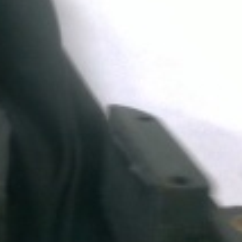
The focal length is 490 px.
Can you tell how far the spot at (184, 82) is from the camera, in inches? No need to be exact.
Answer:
about 6 in
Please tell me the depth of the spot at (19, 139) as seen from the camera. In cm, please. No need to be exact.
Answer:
about 11 cm
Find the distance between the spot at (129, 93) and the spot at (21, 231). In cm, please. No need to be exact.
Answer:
about 6 cm
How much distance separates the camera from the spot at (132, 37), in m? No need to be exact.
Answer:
about 0.15 m
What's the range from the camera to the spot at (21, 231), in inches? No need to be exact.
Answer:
about 4 in
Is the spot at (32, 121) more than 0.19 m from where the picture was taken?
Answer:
nope
